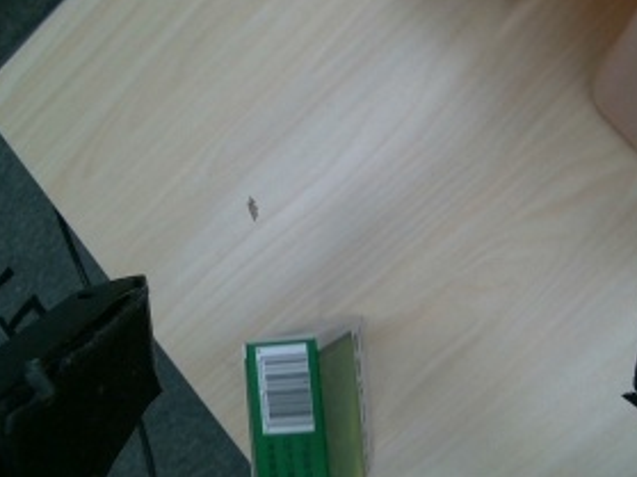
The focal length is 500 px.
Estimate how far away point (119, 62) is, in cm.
35.4
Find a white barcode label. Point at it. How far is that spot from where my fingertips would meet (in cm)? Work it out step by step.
Where the fingertips would meet: pixel (394, 295), depth: about 11.2 cm
White barcode label: pixel (286, 416), depth: about 17.8 cm
Ahead = object depth - fingertip depth = 17.8 - 11.2 = 6.6 cm
Right of the fingertips: about -3.2 cm
Down from the fingertips: about 4.8 cm
Straight-line distance = sqrt(ahead^2 + right^2 + down^2) = sqrt(6.6^2 + (-3.2)^2 + 4.8^2) = 8.8 cm
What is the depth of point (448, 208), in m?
0.309
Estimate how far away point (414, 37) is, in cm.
31.6
